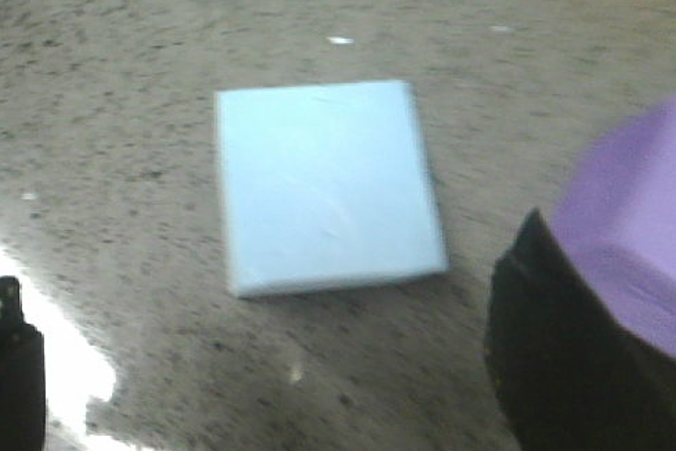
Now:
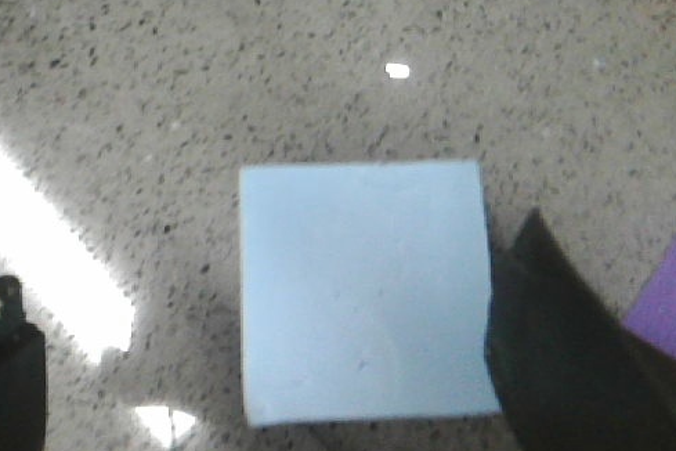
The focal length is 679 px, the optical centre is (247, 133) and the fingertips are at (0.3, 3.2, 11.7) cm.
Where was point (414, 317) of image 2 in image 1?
[364, 197]
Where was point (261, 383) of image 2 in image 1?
[249, 254]
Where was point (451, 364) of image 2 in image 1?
[397, 231]
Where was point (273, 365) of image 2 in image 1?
[256, 240]
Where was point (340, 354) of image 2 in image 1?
[307, 229]
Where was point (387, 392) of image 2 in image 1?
[348, 255]
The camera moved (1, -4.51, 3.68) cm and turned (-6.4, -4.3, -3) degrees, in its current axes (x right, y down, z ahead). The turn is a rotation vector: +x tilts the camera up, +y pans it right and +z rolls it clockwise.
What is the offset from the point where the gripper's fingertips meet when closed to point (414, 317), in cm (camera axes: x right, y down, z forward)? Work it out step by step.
Same point in image 1: (364, 197)
Lens distortion: small
Without the rotation = (364, 197) rotated by (6.4, 4.3, 3) degrees = (415, 129)
Shift in y = 129 - 317 = -188 px
Pixels from centre = 129 - 133 = -4 px
Depth = (focal length × move down - pixels from centre × move ahead) / shift = (679 × (-4.51) - (-4) × 3.68) / (-188) = (-3062.29 - (-14.72)) / (-188) = -3047.57 / (-188) = 16.2 cm
Right of the camera = (x - centre x) × depth / focal length = (414 - 247) × 16.2 / 679 = 4.0 cm
Down from the camera = (y - centre y) × depth / focal length = (317 - 133) × 16.2 / 679 = 4.4 cm
From the fingertips = (right, down, depth) - fingertips = (4.0, 4.4, 16.2) - (0.3, 3.2, 11.7) = (3.7, 1.2, 4.5) cm
Between the fingers? no
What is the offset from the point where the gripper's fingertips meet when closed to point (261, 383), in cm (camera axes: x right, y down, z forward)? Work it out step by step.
Same point in image 1: (249, 254)
Lens distortion: small
Without the rotation = (249, 254) rotated by (6.4, 4.3, 3) degrees = (295, 178)
Shift in y = 178 - 383 = -205 px
Pixels from centre = 178 - 133 = 45 px
Depth = (focal length × move down - pixels from centre × move ahead) / shift = (679 × (-4.51) - 45 × 3.68) / (-205) = (-3062.29 - 165.6) / (-205) = -3227.89 / (-205) = 15.7 cm
Right of the camera = (x - centre x) × depth / focal length = (261 - 247) × 15.7 / 679 = 0.3 cm
Down from the camera = (y - centre y) × depth / focal length = (383 - 133) × 15.7 / 679 = 5.8 cm
From the fingertips = (right, down, depth) - fingertips = (0.3, 5.8, 15.7) - (0.3, 3.2, 11.7) = (0.0, 2.6, 4.0) cm
Between the fingers? no
